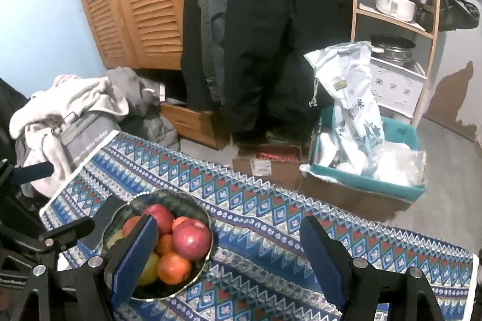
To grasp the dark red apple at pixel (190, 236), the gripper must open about 7 cm.
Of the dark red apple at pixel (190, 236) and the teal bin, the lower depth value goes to the dark red apple.
